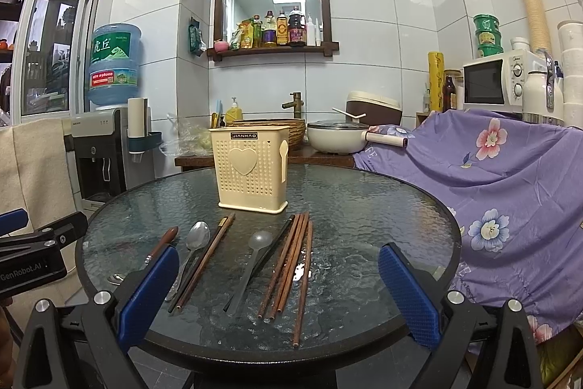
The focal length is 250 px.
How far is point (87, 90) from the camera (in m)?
0.958
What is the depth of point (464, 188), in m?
0.649
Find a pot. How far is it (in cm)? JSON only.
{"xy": [338, 137], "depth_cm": 98.4}
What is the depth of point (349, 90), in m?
1.355
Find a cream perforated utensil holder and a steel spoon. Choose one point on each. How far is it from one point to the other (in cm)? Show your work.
Cream perforated utensil holder: at (251, 157), depth ≈ 44.0 cm
Steel spoon: at (262, 239), depth ≈ 33.7 cm
Gap in the image plane ≈ 12.2 cm
Depth gap = 44.0 - 33.7 = 10.3 cm
Distance = √(gap in the image plane² + depth gap²) = √(12.2² + 10.3²) = 16.0 cm
